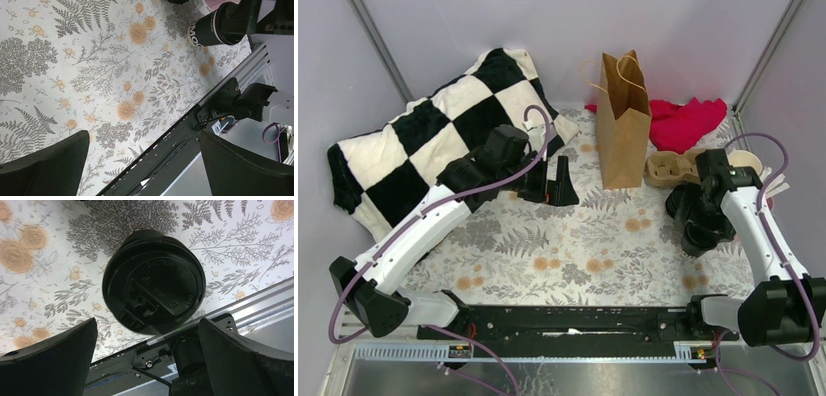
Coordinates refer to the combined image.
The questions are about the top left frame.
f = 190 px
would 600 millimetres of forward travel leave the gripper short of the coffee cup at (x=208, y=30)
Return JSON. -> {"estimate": false}
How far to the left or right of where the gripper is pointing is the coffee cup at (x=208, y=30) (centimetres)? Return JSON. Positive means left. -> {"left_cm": -13.5}
